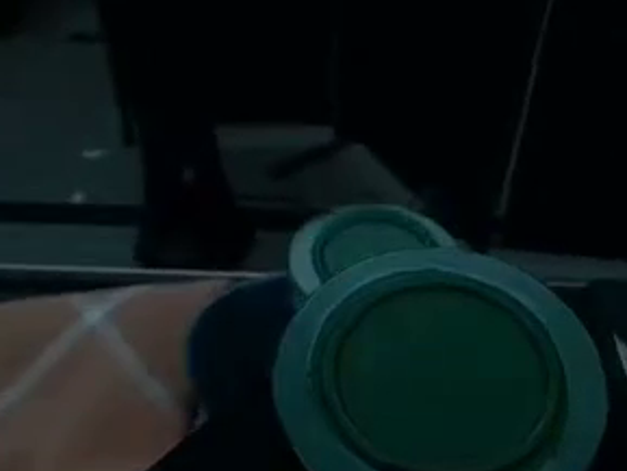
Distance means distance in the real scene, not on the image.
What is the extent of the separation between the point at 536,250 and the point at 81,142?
1203 mm

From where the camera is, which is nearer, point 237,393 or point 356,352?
point 356,352

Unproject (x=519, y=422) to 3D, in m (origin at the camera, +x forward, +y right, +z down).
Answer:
(0.085, 0.026, 0.023)

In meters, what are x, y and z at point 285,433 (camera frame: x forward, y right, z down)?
(0.087, -0.003, 0.025)

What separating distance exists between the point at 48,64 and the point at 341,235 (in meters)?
2.25

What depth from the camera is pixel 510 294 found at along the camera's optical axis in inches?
3.83

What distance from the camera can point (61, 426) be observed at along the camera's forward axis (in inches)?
9.83

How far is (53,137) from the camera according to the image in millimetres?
1947

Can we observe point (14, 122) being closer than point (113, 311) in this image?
No

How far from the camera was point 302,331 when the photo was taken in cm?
9.7

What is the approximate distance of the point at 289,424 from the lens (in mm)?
89

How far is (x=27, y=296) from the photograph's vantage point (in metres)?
0.30

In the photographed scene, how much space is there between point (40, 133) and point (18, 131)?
5.8 centimetres

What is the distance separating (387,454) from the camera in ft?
0.28

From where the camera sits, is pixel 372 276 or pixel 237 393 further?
pixel 237 393

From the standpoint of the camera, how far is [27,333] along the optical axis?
0.28 metres

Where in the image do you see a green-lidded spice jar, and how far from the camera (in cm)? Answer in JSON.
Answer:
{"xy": [439, 389], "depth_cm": 8.9}

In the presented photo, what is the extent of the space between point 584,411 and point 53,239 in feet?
5.52
